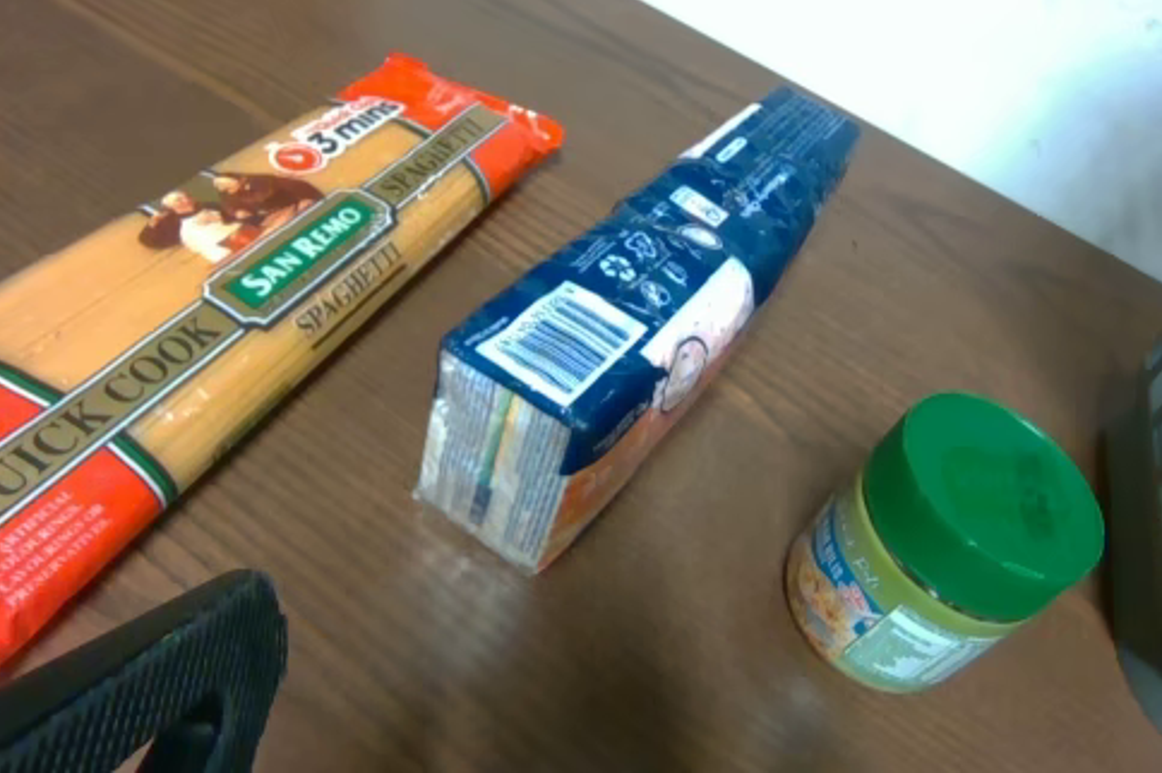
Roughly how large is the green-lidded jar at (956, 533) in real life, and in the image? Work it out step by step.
Actual size ~ 10.0 cm
Edge pixels: (829, 661), (1050, 440)
Apparent size = sqrt((1050 - 829)**2 + (661 - 440)**2) = 313 px
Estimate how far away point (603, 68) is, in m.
0.511
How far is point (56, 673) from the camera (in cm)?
6.5
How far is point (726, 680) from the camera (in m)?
0.247
